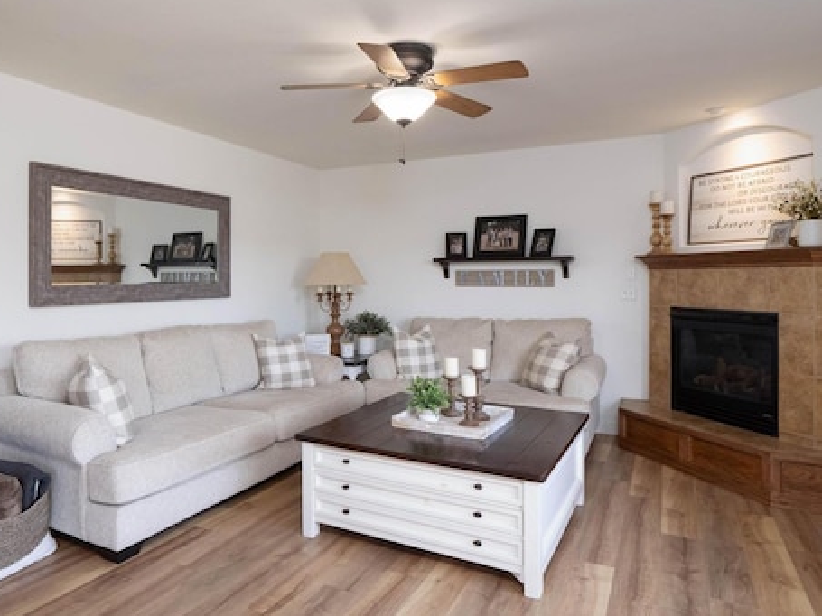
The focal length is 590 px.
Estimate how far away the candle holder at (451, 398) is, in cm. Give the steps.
Opposite edges: (451, 377), (450, 418)
Real span ≈ 21.3 cm
Span in pixels = √((451 - 450)² + (418 - 377)²) = 41 px
Depth = focal length · real span / span in pixels = 590 · 21.3 / 41 = 306.5 cm
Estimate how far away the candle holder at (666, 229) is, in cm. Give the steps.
Opposite edges: (667, 212), (666, 253)
Real span ≈ 30.6 cm
Span in pixels = √((667 - 666)² + (253 - 212)²) = 41 px
Depth = focal length · real span / span in pixels = 590 · 30.6 / 41 = 440.3 cm
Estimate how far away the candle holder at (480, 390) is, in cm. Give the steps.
Opposite edges: (478, 367), (480, 421)
Real span ≈ 26.9 cm
Span in pixels = √((480 - 478)² + (421 - 367)²) = 54 px
Depth = focal length · real span / span in pixels = 590 · 26.9 / 54 = 293.9 cm
